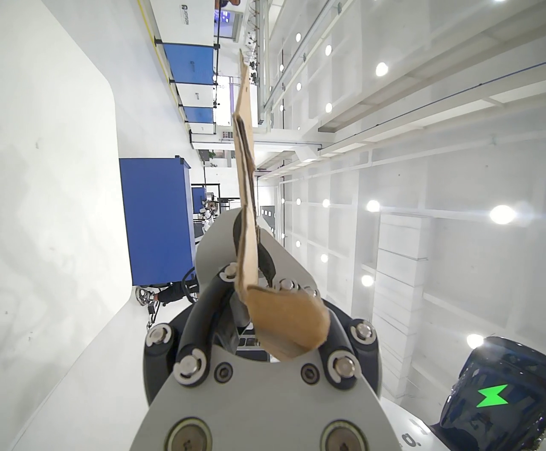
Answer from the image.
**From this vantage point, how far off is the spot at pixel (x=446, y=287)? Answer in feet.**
9.5

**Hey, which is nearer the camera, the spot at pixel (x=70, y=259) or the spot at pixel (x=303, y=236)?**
spot at pixel (x=70, y=259)

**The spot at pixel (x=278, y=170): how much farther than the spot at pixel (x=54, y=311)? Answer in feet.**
20.8

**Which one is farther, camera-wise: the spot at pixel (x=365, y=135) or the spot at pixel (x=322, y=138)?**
spot at pixel (x=322, y=138)

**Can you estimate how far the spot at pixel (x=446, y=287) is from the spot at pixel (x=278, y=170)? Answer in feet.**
17.1

